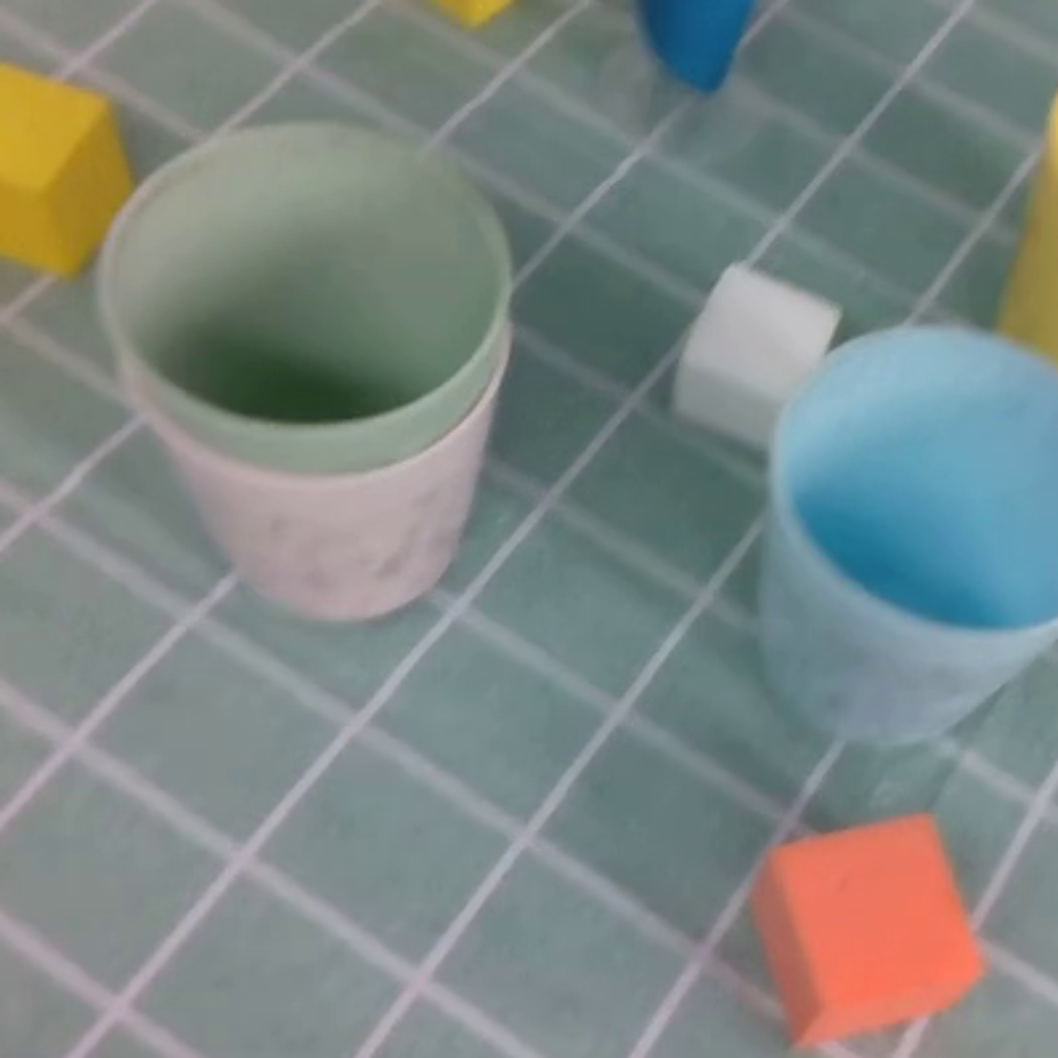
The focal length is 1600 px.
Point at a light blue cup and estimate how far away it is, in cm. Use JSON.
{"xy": [955, 499], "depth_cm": 40.4}
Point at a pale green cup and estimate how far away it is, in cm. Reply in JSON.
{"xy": [308, 277], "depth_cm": 36.3}
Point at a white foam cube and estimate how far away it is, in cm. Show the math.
Location: (762, 335)
Endpoints: (713, 431), (787, 284)
Size in the image = √((787 - 713)² + (431 - 284)²) = 165 px
True size ≈ 4.5 cm
Distance = focal length · true size / size in the image = 1600 · 4.5 / 165 = 43.6 cm
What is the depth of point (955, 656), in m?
0.346
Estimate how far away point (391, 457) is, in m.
0.331
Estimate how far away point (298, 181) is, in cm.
34.0
